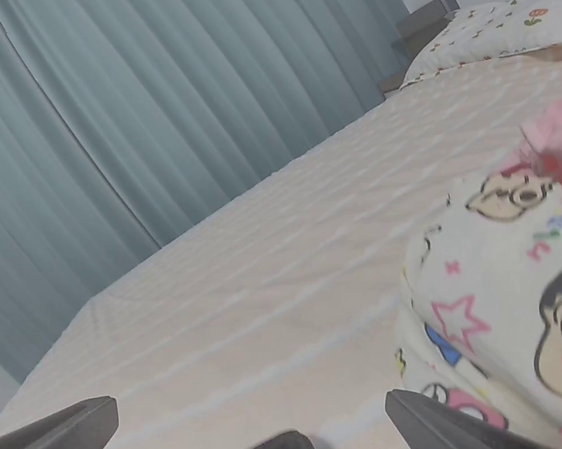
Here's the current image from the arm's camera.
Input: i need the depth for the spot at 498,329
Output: 3.4 inches
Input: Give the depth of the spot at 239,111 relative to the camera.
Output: 50.6 inches
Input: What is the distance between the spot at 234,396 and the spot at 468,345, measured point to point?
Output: 7.5 inches
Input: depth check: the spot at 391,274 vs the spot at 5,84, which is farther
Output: the spot at 5,84
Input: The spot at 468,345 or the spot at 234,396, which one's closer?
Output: the spot at 468,345
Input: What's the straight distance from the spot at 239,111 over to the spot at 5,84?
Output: 47.5 inches
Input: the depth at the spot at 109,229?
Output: 51.7 inches
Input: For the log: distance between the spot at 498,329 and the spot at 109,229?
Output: 60.4 inches
